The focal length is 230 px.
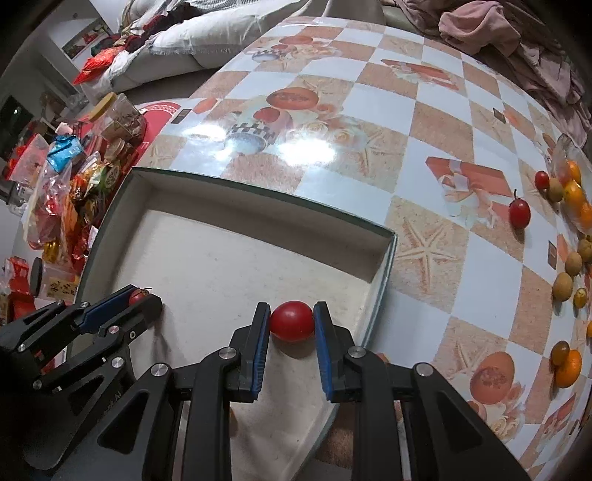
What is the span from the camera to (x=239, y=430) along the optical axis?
0.114 m

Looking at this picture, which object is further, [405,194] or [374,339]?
[405,194]

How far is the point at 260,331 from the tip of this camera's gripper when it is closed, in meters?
0.041

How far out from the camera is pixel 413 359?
0.116 metres

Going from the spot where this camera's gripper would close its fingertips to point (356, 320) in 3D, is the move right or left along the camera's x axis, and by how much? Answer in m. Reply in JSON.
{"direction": "right", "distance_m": 0.038}

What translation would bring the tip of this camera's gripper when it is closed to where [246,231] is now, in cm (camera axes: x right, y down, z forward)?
(-3.1, -5.1, 2.4)

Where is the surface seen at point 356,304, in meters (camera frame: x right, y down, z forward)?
(0.039, 0.031, 0.130)

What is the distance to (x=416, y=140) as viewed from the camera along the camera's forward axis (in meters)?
0.154

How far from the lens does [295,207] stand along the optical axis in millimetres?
124

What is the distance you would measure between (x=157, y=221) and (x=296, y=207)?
126mm

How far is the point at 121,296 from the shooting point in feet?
0.425

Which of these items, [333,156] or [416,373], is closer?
[416,373]

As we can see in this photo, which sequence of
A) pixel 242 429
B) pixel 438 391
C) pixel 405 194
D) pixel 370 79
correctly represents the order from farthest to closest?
pixel 370 79 → pixel 405 194 → pixel 242 429 → pixel 438 391

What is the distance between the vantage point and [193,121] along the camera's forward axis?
8.04 inches

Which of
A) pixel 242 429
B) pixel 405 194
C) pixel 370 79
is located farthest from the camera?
pixel 370 79

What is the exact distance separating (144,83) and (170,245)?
6.825ft

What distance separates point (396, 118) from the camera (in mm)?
163

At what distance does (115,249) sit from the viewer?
0.530 feet

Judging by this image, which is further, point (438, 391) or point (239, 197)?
point (239, 197)

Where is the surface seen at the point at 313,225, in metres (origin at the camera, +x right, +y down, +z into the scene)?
(0.014, -0.016, 0.134)

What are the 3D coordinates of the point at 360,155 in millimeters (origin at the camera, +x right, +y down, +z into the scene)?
(54, -74, 158)

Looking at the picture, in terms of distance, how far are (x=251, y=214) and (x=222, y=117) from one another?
128 millimetres

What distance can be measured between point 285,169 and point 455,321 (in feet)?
0.537

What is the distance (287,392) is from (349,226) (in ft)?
0.340

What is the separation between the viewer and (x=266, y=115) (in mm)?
186

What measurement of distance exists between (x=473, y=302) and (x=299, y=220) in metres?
0.132

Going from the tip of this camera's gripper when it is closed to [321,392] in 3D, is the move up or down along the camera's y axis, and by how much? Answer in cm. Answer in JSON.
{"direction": "down", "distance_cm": 4.7}
